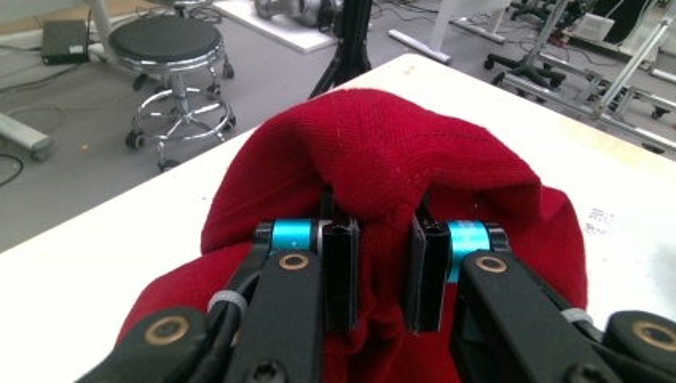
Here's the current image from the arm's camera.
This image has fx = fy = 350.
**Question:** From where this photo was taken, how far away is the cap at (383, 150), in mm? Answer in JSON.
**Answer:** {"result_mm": 90}

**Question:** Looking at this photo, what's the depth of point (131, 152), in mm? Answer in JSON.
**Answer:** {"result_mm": 1223}

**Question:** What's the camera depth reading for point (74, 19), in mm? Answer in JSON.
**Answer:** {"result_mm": 1817}

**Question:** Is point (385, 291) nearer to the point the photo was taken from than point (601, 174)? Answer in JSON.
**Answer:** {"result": true}

